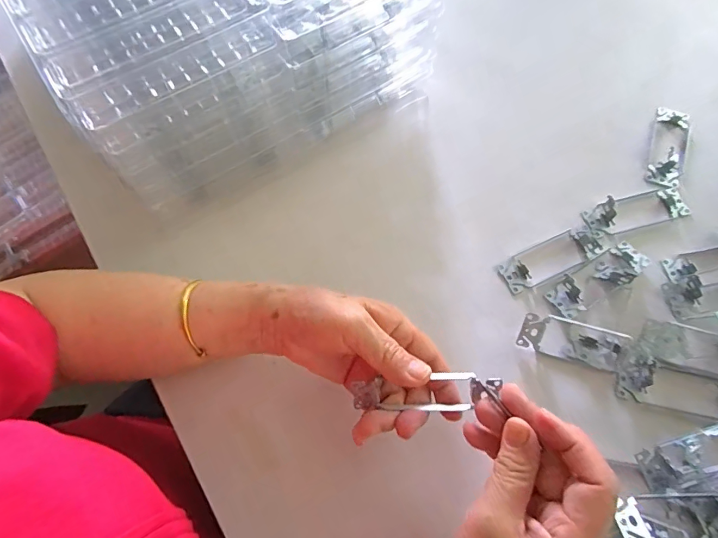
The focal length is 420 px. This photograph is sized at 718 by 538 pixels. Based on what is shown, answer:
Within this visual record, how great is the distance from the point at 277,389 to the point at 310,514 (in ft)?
0.373

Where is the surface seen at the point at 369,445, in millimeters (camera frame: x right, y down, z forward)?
(9, 164, 391)

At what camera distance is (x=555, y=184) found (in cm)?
46.4

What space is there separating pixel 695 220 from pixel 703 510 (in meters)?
0.268

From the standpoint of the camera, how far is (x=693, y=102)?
49.9 cm

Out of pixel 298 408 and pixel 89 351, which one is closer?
pixel 89 351

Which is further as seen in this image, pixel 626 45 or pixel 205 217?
pixel 626 45

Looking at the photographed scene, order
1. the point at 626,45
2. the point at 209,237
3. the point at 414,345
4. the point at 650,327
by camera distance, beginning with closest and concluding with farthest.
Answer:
1. the point at 414,345
2. the point at 650,327
3. the point at 209,237
4. the point at 626,45

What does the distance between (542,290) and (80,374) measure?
16.66 inches

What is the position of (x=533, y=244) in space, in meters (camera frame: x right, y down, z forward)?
(0.176, -0.025, 0.424)

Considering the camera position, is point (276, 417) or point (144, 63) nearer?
point (144, 63)

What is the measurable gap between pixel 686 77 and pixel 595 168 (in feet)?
0.638

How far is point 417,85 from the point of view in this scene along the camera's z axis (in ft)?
1.679

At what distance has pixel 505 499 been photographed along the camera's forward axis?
249 millimetres

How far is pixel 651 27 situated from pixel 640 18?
21 mm

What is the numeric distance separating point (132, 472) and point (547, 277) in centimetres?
37.6

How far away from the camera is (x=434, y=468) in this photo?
0.372 meters

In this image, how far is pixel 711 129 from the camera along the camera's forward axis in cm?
48.1

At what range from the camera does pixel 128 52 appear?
13.63 inches

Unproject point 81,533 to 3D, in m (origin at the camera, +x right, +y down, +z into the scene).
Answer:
(-0.142, 0.136, 0.216)

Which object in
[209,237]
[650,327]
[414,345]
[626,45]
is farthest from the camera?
[626,45]

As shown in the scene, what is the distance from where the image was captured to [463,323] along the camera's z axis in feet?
1.303

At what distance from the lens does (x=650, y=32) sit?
0.558 metres
